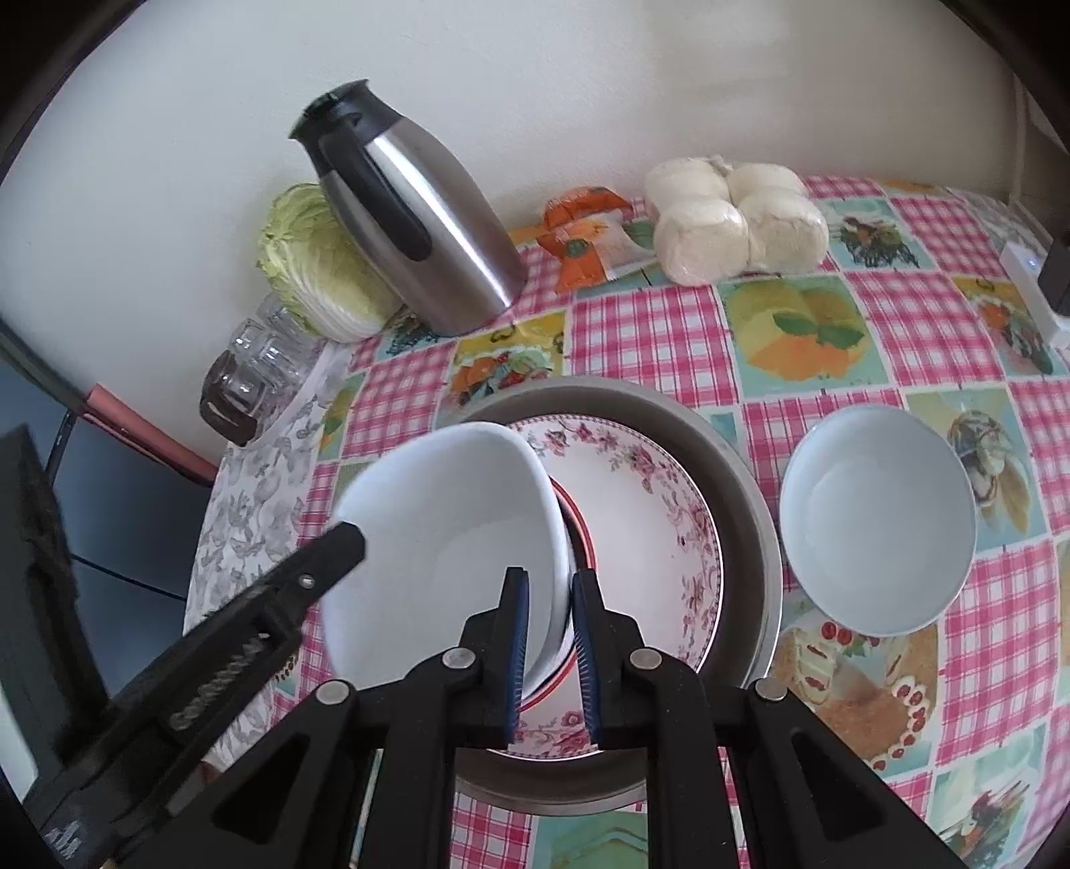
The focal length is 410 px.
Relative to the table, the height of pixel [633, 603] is 25 mm.
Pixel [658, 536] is 31 mm above the table.
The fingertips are 113 mm off the table.
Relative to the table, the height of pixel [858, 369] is 0 mm.
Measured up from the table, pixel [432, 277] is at 68 mm.
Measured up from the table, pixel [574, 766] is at 48 mm.
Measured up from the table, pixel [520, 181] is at 47 mm.
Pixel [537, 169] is 55 mm above the table.
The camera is 235 mm above the table.
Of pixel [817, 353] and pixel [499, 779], pixel [499, 779] is higher.
